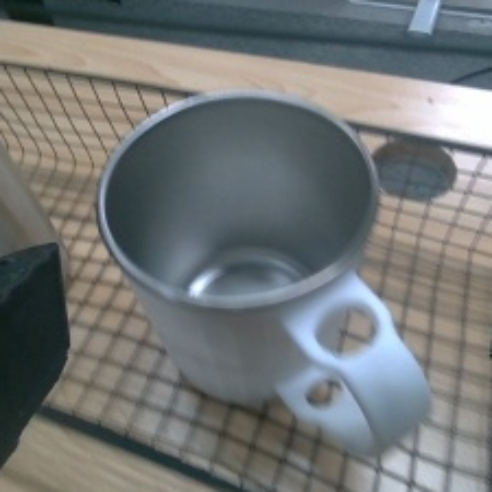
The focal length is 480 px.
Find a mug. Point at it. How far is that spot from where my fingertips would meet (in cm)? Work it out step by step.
Where the fingertips would meet: pixel (275, 263), depth ≈ 11.2 cm
Mug: pixel (239, 193), depth ≈ 20.9 cm
Forward = object depth - fingertip depth = 20.9 - 11.2 = 9.7 cm
Right of the fingertips ≈ -0.8 cm
Down from the fingertips ≈ -2.5 cm
Straight-line distance = √(forward² + right² + down²) = √(9.7² + (-0.8)² + (-2.5)²) = 10.0 cm
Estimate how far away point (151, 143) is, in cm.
17.0
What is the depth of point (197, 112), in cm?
17.2
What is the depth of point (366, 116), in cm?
30.9
